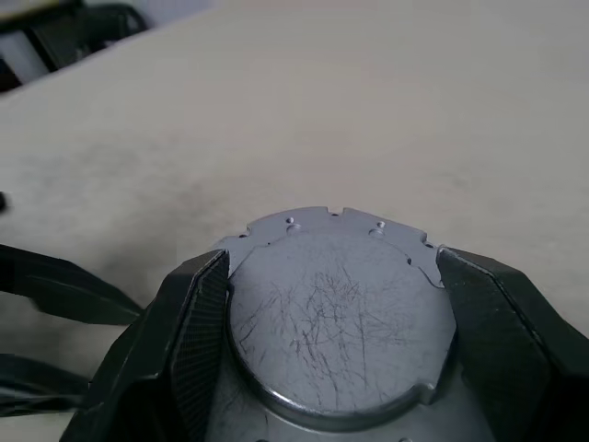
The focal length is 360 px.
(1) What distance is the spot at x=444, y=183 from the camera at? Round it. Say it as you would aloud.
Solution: Eighteen centimetres.
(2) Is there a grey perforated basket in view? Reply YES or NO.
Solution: NO.
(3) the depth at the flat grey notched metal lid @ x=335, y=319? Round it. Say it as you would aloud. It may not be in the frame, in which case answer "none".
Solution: Nine centimetres.
